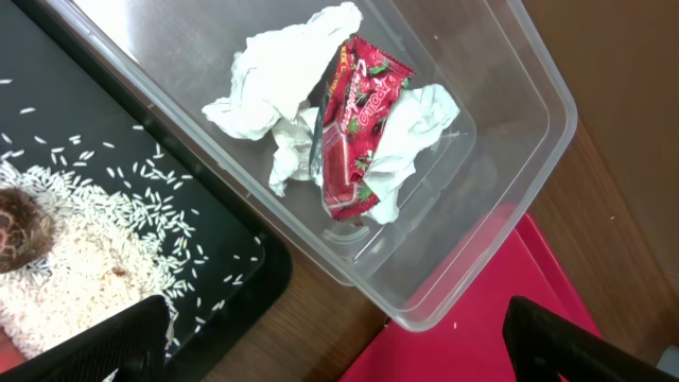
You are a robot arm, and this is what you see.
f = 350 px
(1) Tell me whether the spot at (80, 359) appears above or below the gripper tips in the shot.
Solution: The spot at (80, 359) appears below the gripper tips in the shot.
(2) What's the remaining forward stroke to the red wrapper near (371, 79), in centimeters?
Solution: About 18.1 cm.
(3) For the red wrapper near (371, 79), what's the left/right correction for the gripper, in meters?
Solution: 0.023 m to the right to line up with the red wrapper near (371, 79).
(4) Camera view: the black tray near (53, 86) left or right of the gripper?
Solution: My answer: left.
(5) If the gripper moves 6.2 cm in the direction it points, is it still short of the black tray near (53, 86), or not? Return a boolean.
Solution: true
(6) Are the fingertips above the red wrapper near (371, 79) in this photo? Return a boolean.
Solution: False.
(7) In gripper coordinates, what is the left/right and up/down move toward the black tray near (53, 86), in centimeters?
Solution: To center the black tray near (53, 86) on the tool axis, the gripper moves 16.9 cm to the left and 4.0 cm up.
